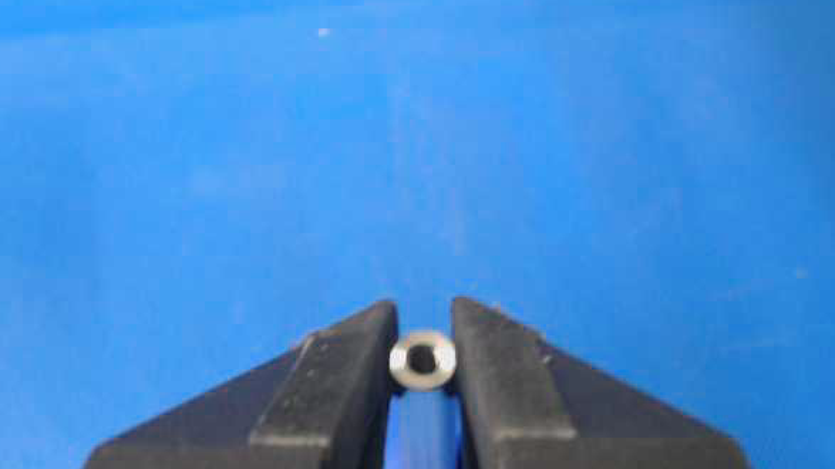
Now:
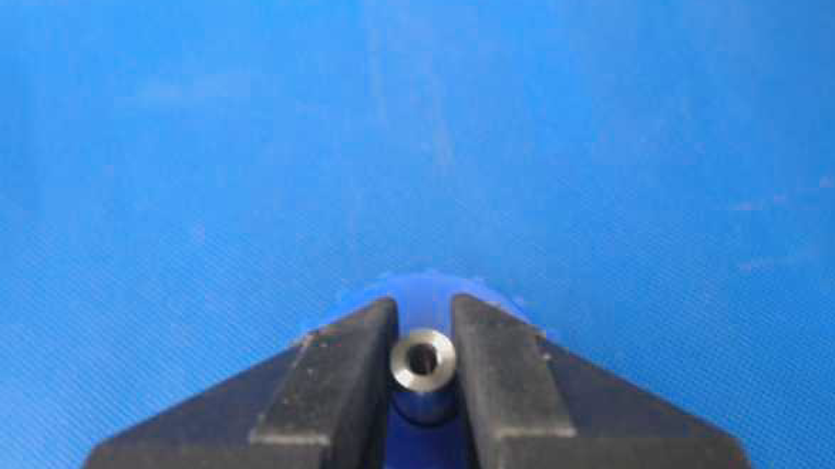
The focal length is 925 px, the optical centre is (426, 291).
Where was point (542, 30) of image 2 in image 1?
[548, 130]
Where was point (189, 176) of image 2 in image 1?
[232, 260]
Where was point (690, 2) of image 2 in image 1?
[682, 106]
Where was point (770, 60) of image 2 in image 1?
[752, 160]
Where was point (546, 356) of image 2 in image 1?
on the gripper
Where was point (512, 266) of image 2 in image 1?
hidden
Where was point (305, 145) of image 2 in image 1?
[334, 233]
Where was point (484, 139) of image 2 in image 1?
[494, 230]
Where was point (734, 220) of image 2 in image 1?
[717, 308]
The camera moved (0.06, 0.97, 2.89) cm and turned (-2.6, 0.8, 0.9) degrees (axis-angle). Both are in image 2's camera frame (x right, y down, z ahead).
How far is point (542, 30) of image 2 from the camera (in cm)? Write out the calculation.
Same point in image 1: (548, 130)
Lens distortion: small
With the camera's turn undone = (548, 130) rotated by (2.6, -0.8, -0.9) degrees = (533, 85)
Disparity in y = 85 - 30 = 55 px
Pixels from centre = 85 - 291 = -206 px
Depth = (focal length × move down - pixels from centre × move ahead) / disparity = (925 × 0.97 - (-206) × 2.89) / 55 = (897.25 - (-595.34)) / 55 = 1492.59 / 55 = 27.1 cm
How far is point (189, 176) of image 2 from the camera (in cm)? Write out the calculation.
Same point in image 1: (232, 260)
Lens distortion: small
With the camera's turn undone = (232, 260) rotated by (2.6, -0.8, -0.9) degrees = (217, 221)
Disparity in y = 221 - 176 = 45 px
Pixels from centre = 221 - 291 = -70 px
Depth = (focal length × move down - pixels from centre × move ahead) / disparity = (925 × 0.97 - (-70) × 2.89) / 45 = (897.25 - (-202.3)) / 45 = 1099.55 / 45 = 24.4 cm
